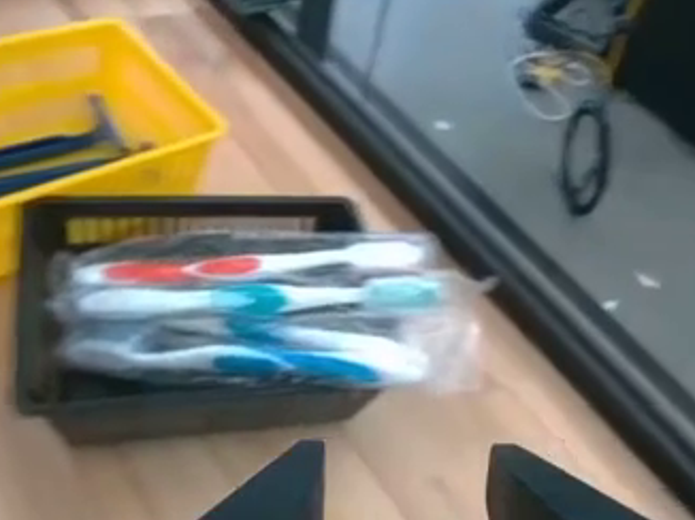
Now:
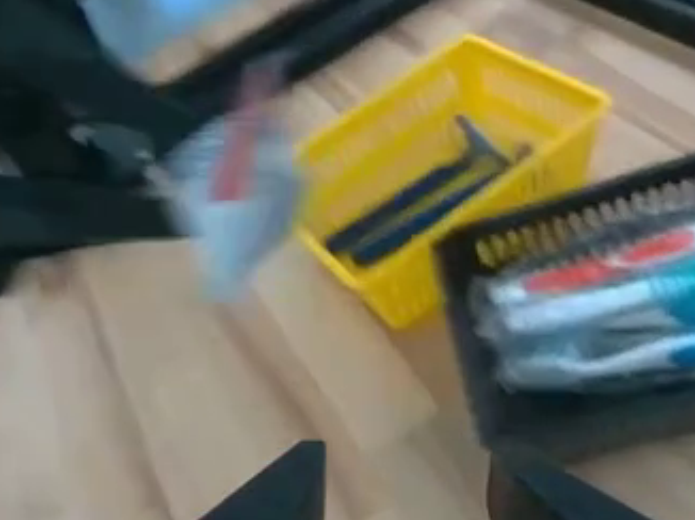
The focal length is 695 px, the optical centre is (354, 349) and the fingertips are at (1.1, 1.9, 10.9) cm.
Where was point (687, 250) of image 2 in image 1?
[250, 274]
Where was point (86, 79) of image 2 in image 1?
out of view
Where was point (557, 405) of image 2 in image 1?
[105, 389]
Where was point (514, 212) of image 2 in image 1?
[117, 200]
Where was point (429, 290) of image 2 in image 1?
[9, 254]
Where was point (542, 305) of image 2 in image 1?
[117, 293]
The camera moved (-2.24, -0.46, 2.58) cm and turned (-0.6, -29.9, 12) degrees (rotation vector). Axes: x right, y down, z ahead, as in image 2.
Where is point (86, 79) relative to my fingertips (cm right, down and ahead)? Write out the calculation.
In image 1: out of view, so can't triangulate
Depth by eye: about 13.5 cm
Right of the camera = (x - centre x) * depth / focal length = (86 - 354) * 13.5 / 695 = -5.2 cm
Down from the camera = (y - centre y) * depth / focal length = (79 - 349) * 13.5 / 695 = -5.2 cm
Offset = (right, down, depth) - fingertips = (-5.2, -5.2, 13.5) - (1.1, 1.9, 10.9) = (-6.3, -7.1, 2.6) cm
If I closed now, would that point be between the fingertips? no
